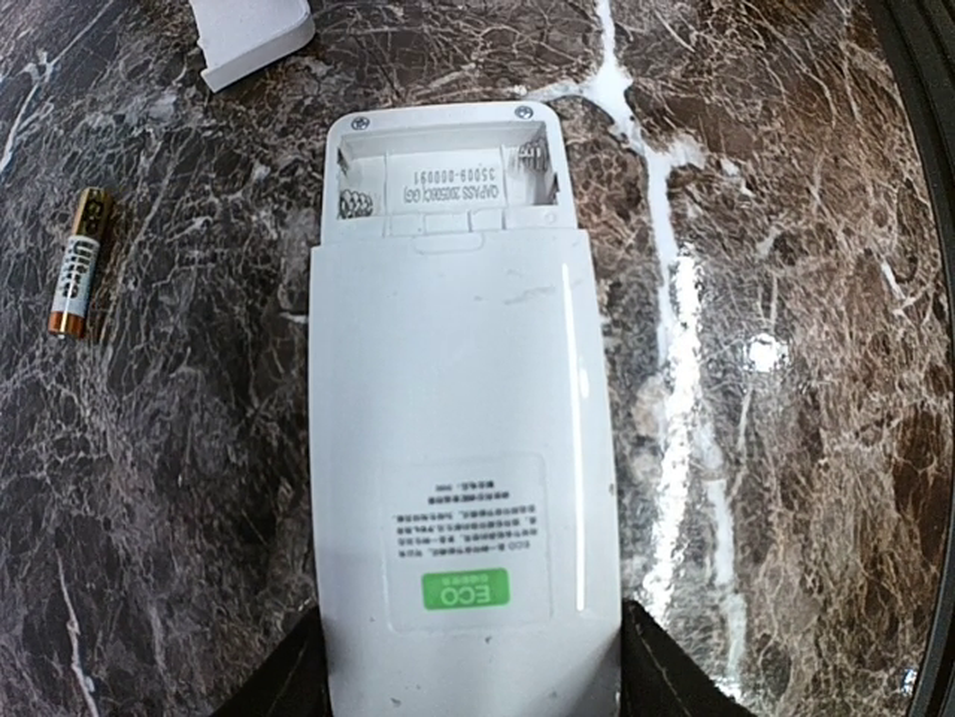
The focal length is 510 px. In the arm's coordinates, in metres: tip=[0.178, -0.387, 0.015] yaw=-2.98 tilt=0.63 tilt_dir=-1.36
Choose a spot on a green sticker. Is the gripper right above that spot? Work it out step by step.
Green sticker: pixel (475, 589)
Where the gripper would land: (477, 631)
Offset right in the picture ~ 0.000 m
Offset up in the picture ~ 0.013 m
Picture right, in the arm's axes = (cos(yaw), sin(yaw)) = (cos(-2.98), sin(-2.98)) = (-0.987, -0.161)
Picture up, in the arm's axes = (-sin(yaw), cos(yaw)) = (0.161, -0.987)
Move = offset right * picture right + offset up * picture up = 0.000 * (-0.987, -0.161) + 0.013 * (0.161, -0.987) = (0.002, -0.013) m
New position = tip + move = (0.178, -0.387) + (0.002, -0.013) = (0.180, -0.400) m
Distance to move = sqrt(0.002**2 + (-0.013)**2) = 0.013 m
Lined up (within 0.02 m)? 0.013 < 0.02, so yes
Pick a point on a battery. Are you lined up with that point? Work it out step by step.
Battery: pixel (70, 299)
Where the gripper would land: (477, 631)
Offset right in the picture ~ -0.108 m
Offset up in the picture ~ 0.074 m
Picture right, in the arm's axes = (cos(yaw), sin(yaw)) = (cos(-2.98), sin(-2.98)) = (-0.987, -0.161)
Picture up, in the arm's axes = (-sin(yaw), cos(yaw)) = (0.161, -0.987)
Move = offset right * picture right + offset up * picture up = -0.108 * (-0.987, -0.161) + 0.074 * (0.161, -0.987) = (0.119, -0.056) m
New position = tip + move = (0.178, -0.387) + (0.119, -0.056) = (0.297, -0.443) m
Distance to move = sqrt(0.119**2 + (-0.056)**2) = 0.132 m
Lined up (within 0.02 m)? 0.132 >= 0.02, so no
